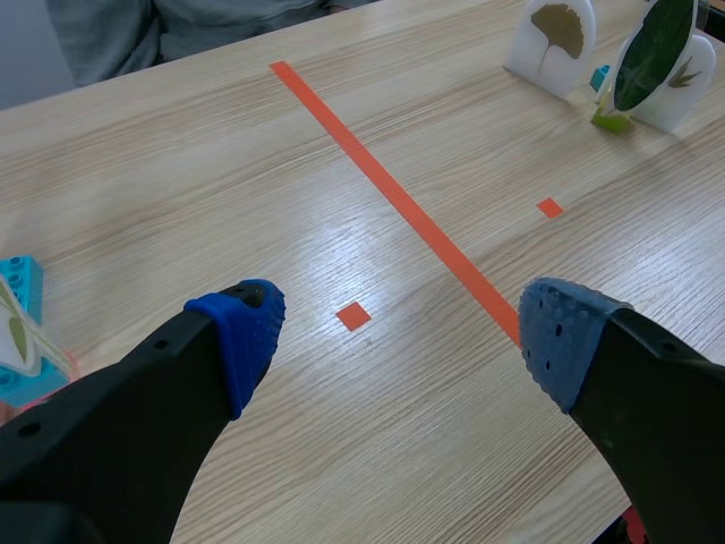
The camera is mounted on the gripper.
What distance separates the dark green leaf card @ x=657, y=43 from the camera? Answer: approx. 400 millimeters
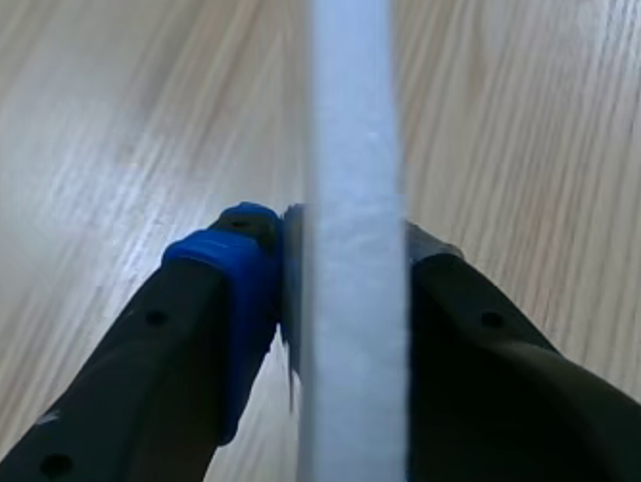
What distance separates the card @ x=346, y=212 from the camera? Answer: approx. 66 millimeters
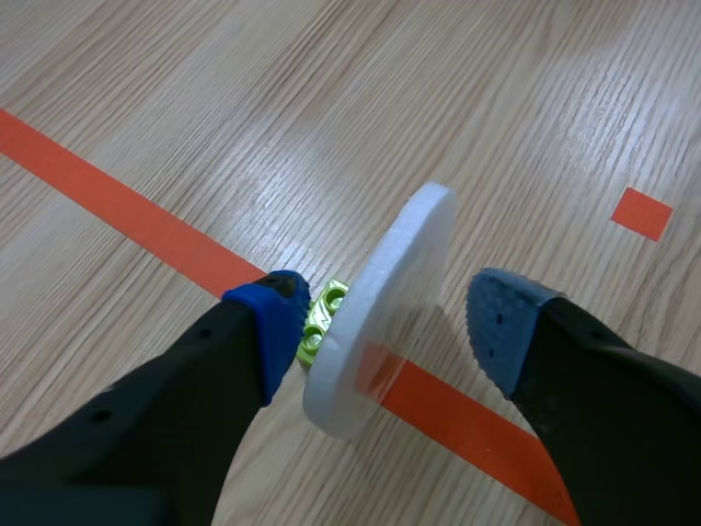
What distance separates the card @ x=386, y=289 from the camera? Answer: approx. 88 millimeters
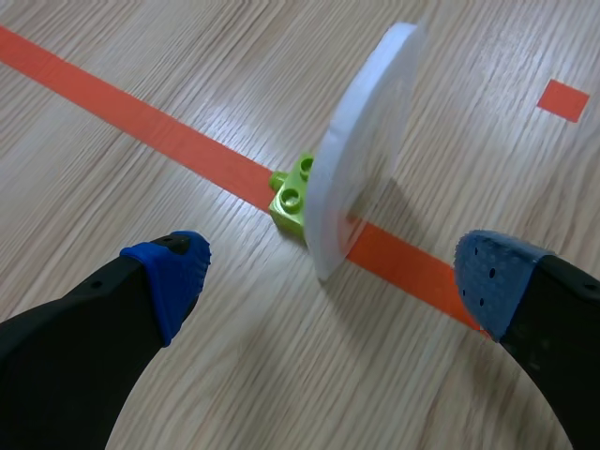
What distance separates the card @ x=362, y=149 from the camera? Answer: approx. 101 millimeters
